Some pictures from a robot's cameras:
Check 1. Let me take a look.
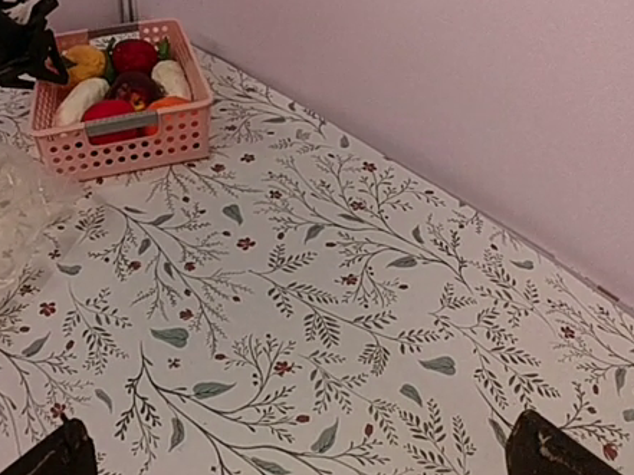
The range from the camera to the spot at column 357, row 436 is 34.6 centimeters.
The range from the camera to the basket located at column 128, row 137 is 50.7 centimeters.
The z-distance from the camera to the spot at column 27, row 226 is 45.8 centimeters.
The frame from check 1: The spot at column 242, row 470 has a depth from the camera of 31.9 centimeters.
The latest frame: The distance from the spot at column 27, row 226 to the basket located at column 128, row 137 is 14.9 centimeters.
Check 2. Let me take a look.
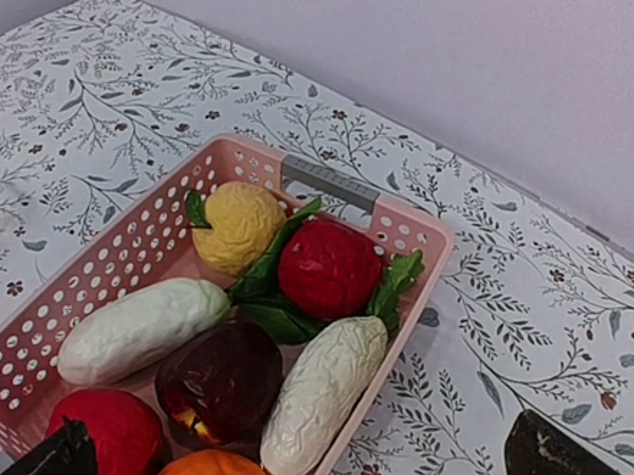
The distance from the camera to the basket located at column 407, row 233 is 34.9 centimeters.
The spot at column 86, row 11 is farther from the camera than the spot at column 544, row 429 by 65.5 centimeters.
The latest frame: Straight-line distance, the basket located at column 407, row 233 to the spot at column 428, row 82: 24.3 centimeters.
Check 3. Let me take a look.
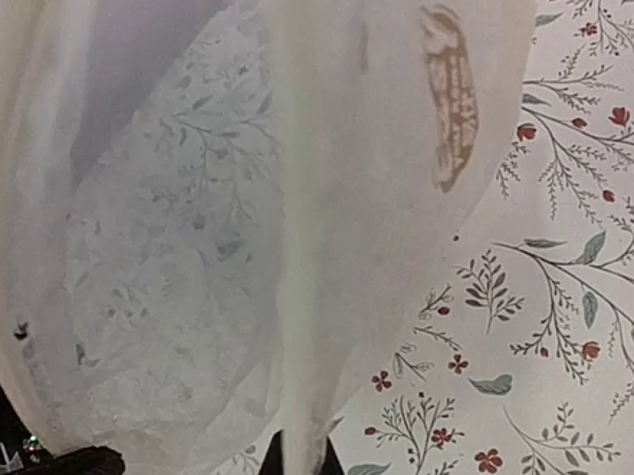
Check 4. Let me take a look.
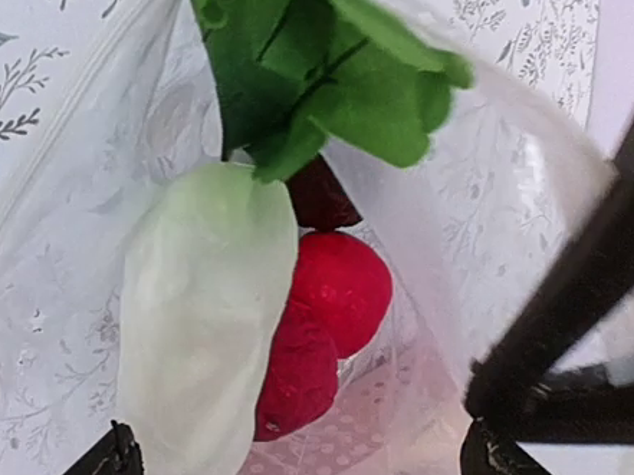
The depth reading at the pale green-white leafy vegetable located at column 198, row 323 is 14.0 centimeters.
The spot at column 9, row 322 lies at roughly 21.7 centimeters from the camera.
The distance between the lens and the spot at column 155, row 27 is 23.3 centimeters.
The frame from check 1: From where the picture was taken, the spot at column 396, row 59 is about 54.7 centimeters away.
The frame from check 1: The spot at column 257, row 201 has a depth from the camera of 52.3 centimeters.
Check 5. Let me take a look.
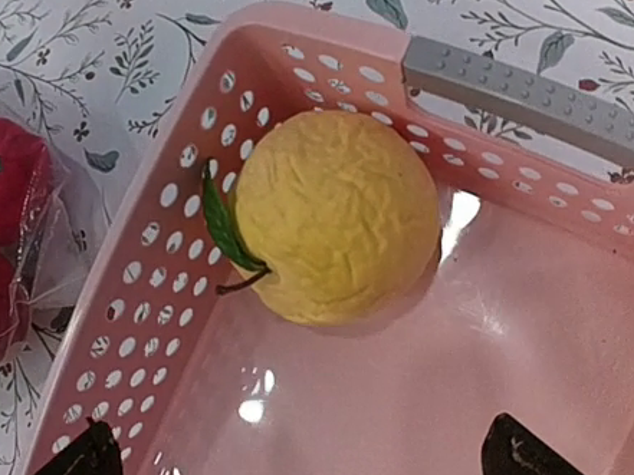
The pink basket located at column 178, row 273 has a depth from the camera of 18.6 centimeters.
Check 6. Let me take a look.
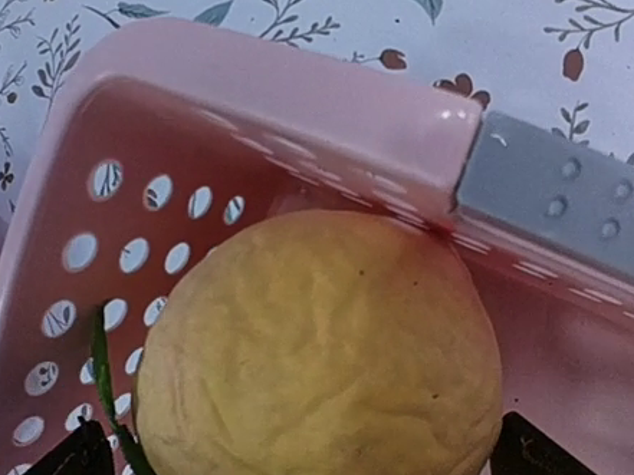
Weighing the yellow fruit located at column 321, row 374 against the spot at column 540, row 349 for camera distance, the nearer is the yellow fruit located at column 321, row 374.
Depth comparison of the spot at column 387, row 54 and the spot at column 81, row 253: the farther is the spot at column 387, row 54.
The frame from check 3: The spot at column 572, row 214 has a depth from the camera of 30.3 centimeters.
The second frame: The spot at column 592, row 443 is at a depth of 31.1 centimeters.
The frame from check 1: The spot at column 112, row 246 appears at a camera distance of 45.5 centimeters.
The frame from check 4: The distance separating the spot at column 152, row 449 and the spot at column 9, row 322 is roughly 12.9 centimeters.
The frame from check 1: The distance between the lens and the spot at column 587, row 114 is 41.9 centimeters.
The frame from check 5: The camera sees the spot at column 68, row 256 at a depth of 24.7 centimeters.
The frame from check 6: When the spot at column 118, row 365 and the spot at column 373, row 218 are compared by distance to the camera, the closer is the spot at column 373, row 218.
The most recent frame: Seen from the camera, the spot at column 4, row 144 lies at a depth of 19.4 centimeters.
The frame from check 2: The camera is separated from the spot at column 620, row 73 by 36.6 centimeters.
